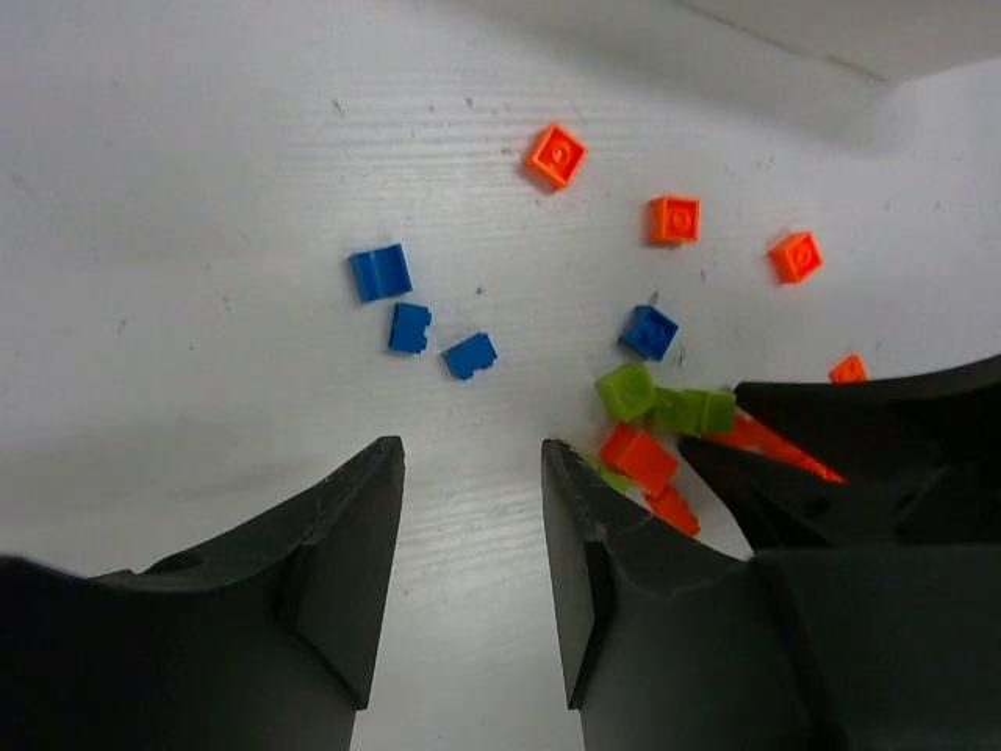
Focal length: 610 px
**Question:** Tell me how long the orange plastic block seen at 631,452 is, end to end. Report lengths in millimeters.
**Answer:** Around 27 mm, longest side.

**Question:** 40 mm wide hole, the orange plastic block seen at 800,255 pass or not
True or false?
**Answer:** True

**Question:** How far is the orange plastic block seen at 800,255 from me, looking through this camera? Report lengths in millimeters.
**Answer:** About 248 mm.

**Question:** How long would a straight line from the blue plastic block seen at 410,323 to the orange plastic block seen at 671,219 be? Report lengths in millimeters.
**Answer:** Around 105 mm.

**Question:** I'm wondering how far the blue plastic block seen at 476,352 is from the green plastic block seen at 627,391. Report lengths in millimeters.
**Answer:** They're about 60 mm apart.

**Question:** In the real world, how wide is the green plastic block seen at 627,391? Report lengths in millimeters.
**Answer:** Something like 20 mm.

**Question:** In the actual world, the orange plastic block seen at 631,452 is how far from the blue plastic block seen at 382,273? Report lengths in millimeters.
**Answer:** Somewhere around 108 mm.

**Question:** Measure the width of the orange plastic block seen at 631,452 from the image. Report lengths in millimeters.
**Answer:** 16 mm

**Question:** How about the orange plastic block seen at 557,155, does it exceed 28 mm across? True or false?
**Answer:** False

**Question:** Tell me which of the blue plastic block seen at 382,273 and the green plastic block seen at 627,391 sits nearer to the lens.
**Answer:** Closer: the blue plastic block

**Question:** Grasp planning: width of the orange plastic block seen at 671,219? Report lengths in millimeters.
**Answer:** About 19 mm, judging by the image.

